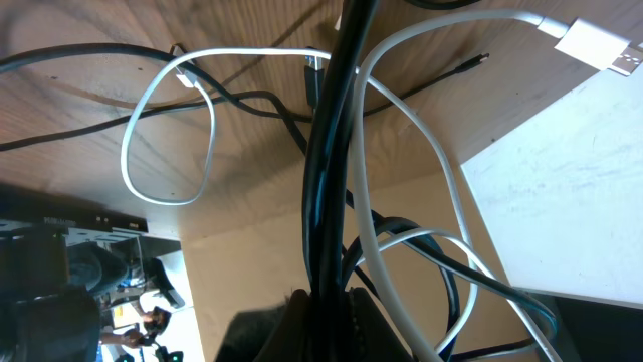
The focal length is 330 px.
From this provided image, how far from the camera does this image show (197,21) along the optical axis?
0.581ft

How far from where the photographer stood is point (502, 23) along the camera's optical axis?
270 mm

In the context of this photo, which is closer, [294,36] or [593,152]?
[294,36]

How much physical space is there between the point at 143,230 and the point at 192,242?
34.4 centimetres

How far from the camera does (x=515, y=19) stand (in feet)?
0.88

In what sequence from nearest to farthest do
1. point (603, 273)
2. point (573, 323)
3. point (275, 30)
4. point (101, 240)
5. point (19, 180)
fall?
1. point (275, 30)
2. point (19, 180)
3. point (101, 240)
4. point (603, 273)
5. point (573, 323)

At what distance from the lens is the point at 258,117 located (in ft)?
1.01

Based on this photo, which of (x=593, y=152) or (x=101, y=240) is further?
(x=593, y=152)

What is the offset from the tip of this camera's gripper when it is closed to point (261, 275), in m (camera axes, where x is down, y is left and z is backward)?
(0.207, 0.164, -0.754)

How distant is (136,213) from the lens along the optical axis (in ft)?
1.67

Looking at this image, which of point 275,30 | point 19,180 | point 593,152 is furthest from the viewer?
point 593,152

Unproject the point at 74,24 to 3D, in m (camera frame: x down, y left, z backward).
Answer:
(-0.077, 0.122, -0.157)

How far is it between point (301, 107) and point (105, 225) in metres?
0.33

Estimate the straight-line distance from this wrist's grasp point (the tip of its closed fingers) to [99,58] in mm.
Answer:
185

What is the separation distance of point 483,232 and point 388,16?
0.81 meters

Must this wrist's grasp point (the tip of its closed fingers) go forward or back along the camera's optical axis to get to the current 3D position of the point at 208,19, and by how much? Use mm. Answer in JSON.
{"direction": "forward", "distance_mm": 83}

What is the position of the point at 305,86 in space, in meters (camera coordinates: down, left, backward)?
(-0.081, 0.016, -0.278)

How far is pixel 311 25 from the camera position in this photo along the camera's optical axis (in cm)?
20.6

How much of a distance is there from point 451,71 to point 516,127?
452 mm

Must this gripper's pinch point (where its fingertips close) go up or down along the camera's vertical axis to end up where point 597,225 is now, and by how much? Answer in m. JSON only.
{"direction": "down", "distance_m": 0.044}

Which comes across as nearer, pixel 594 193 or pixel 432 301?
pixel 594 193

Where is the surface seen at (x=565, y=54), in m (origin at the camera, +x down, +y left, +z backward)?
(-0.149, -0.281, -0.378)

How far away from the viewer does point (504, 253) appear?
2.792 ft

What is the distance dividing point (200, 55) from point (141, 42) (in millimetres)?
32

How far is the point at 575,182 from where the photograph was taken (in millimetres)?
595

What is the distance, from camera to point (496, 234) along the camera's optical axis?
2.821 feet

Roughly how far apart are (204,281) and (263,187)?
423mm
